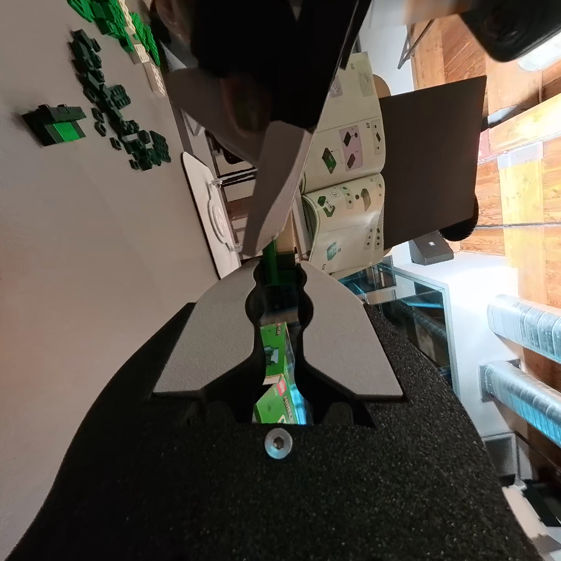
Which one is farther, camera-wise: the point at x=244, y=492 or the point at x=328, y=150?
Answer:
I think the point at x=328, y=150.
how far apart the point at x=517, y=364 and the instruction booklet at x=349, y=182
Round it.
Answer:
About 370 cm.
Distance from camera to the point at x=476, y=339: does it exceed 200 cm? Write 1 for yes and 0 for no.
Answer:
1
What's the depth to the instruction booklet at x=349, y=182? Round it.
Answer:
Depth: 44 cm.
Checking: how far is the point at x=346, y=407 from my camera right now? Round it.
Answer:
Somewhere near 6 cm.
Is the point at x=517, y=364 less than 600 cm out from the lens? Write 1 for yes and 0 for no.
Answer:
1
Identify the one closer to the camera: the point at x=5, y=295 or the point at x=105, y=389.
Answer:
The point at x=105, y=389 is closer.
